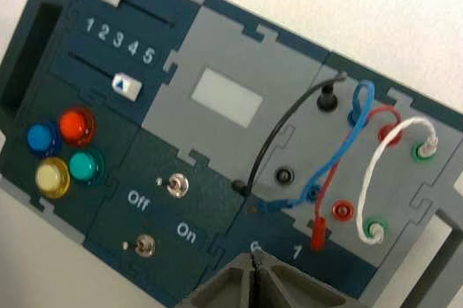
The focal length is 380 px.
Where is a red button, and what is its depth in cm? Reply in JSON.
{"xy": [77, 119], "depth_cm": 29.2}
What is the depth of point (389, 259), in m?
0.242
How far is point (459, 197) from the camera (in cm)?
22.9
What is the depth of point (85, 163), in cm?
29.1
